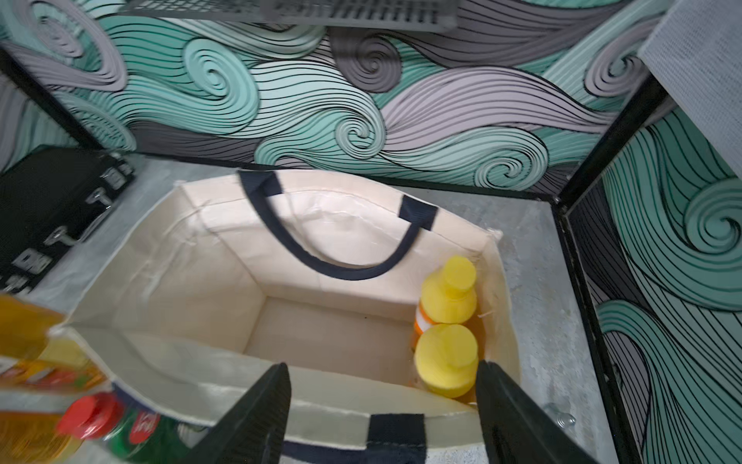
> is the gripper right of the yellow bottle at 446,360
no
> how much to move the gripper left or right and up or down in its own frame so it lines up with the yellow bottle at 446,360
49 mm right, 75 mm down
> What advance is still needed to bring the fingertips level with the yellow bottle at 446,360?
roughly 67 mm
